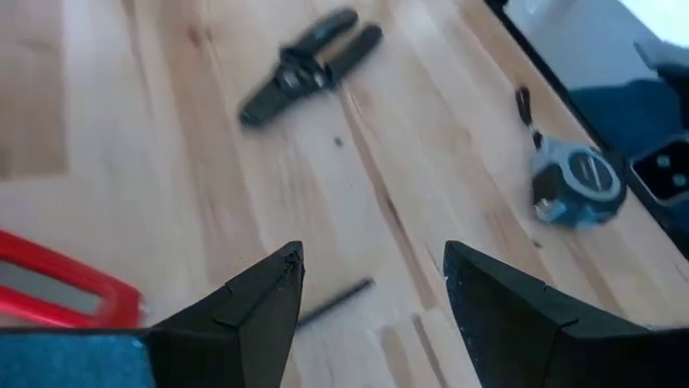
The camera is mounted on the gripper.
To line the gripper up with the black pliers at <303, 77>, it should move 4 centimeters left and 5 centimeters up.
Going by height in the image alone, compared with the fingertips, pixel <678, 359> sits lower.
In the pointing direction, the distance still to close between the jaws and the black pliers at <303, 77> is 17 centimeters.
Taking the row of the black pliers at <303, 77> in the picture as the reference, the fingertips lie below it.
